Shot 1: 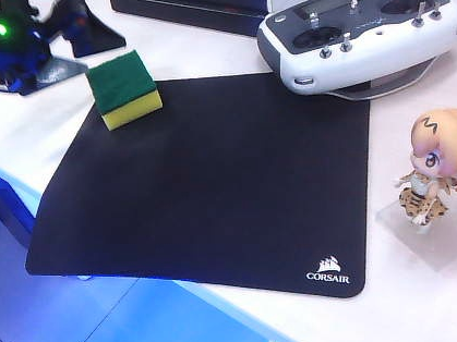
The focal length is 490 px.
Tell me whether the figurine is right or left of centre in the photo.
right
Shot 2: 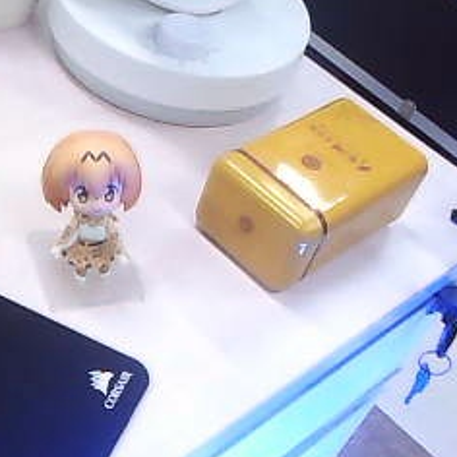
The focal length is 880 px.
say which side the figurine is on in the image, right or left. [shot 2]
left
